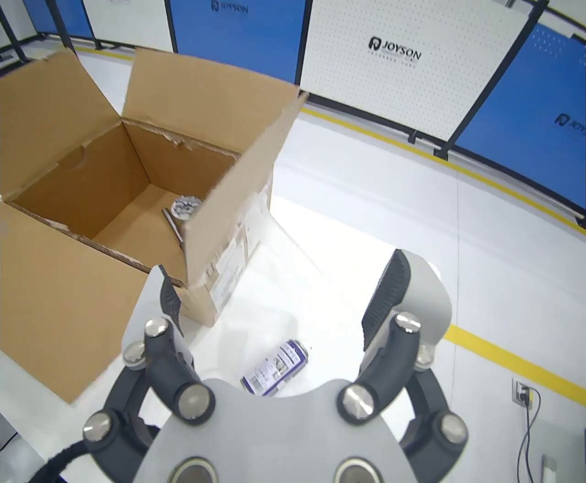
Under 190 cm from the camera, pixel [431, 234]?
yes
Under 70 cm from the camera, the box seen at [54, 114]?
yes
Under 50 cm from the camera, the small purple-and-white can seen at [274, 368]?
yes
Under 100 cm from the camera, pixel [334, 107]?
no
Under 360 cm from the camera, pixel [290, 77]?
yes
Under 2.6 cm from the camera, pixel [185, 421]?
no
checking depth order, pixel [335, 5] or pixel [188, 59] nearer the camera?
pixel [188, 59]
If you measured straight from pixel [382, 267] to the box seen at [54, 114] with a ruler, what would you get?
60.9 cm
